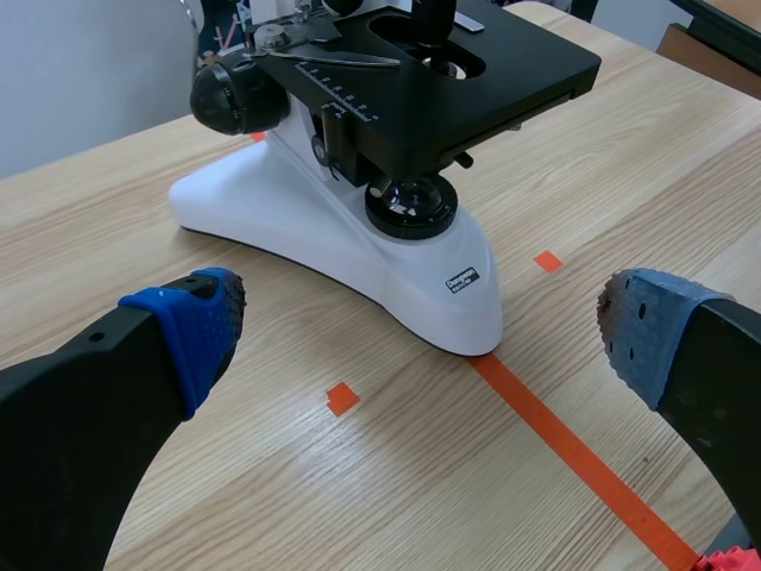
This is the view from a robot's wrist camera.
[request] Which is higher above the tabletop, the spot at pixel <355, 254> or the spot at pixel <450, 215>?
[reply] The spot at pixel <450, 215>
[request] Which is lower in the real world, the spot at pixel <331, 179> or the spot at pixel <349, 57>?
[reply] The spot at pixel <331, 179>
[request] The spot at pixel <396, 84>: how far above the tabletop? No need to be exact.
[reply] ~19 cm
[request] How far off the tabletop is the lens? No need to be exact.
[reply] ~30 cm
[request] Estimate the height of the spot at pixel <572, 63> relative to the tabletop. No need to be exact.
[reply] ~19 cm
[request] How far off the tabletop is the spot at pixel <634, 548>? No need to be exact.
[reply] ~0 cm
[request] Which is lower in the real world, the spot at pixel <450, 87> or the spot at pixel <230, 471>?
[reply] The spot at pixel <230, 471>
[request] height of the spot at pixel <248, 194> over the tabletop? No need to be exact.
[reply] ~6 cm
